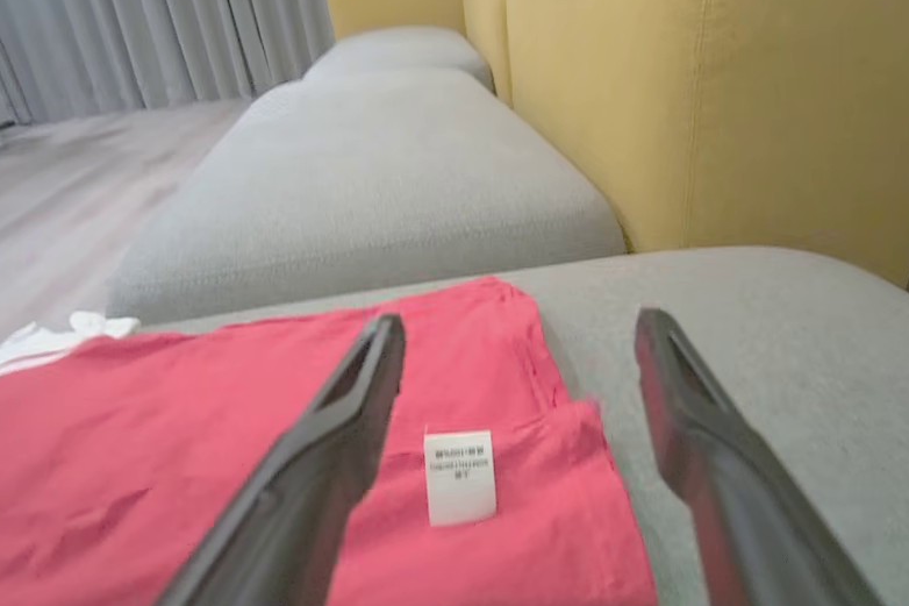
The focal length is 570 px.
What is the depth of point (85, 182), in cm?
206.4
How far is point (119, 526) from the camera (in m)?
0.22
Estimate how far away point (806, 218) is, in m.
0.57
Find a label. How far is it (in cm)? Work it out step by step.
Location: (462, 476)
Edge pixels: (457, 432), (463, 523)
Span in the image = √((463 − 457)² + (523 − 432)²) = 91 px
Actual span ≈ 3.4 cm
Depth = focal length × actual span ÷ span in the image = 570 × 3.4 ÷ 91 = 21.3 cm
